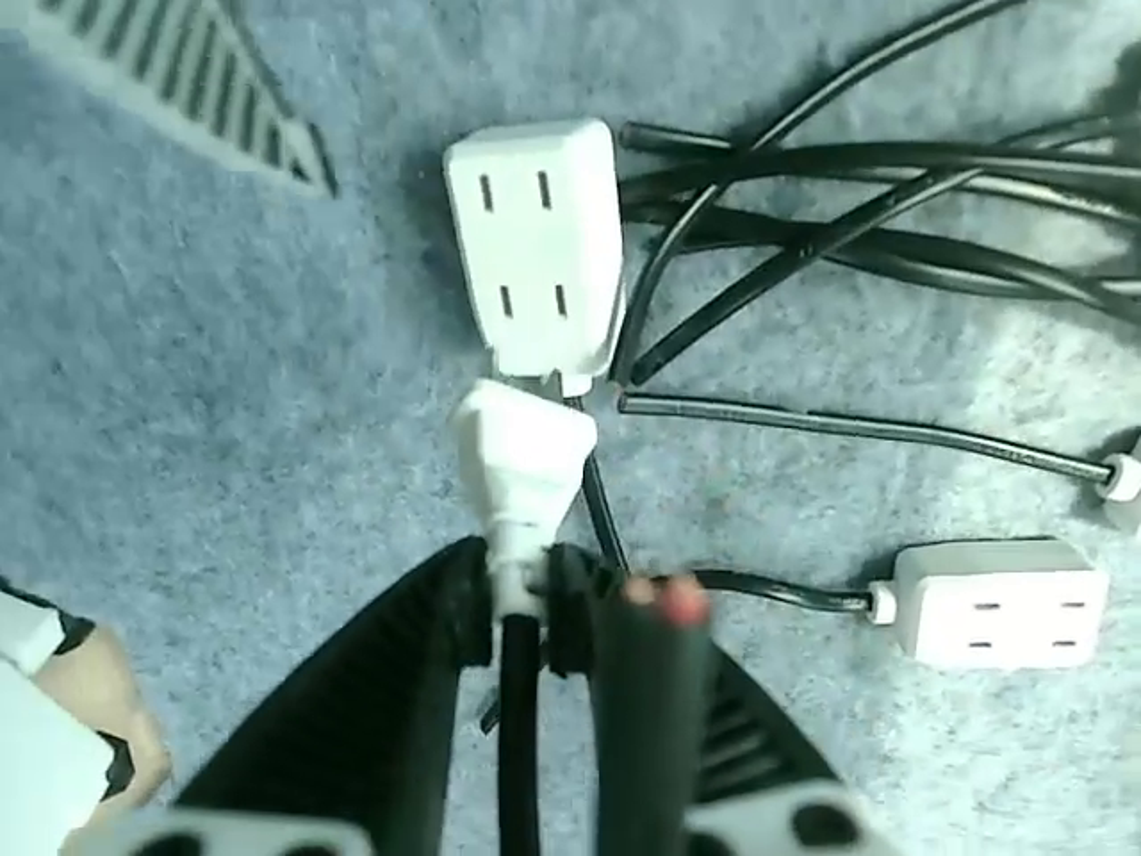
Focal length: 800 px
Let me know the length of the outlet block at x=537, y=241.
2.0 inches

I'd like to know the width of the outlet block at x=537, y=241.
1.3 inches

